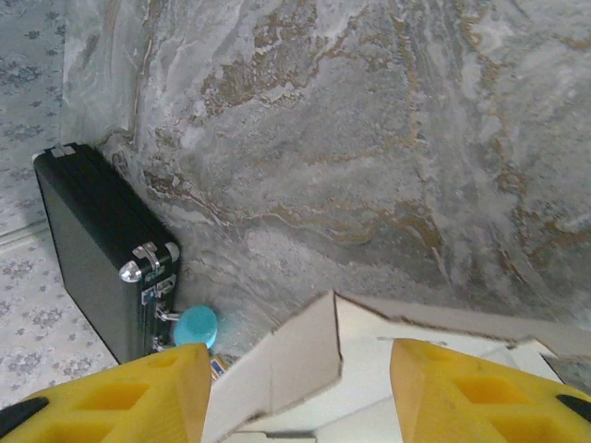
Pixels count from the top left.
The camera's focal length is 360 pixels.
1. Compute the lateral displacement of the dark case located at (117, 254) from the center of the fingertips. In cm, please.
Left 17.8 centimeters
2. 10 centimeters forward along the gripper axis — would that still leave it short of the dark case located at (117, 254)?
Yes
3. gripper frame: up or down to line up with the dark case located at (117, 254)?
Down
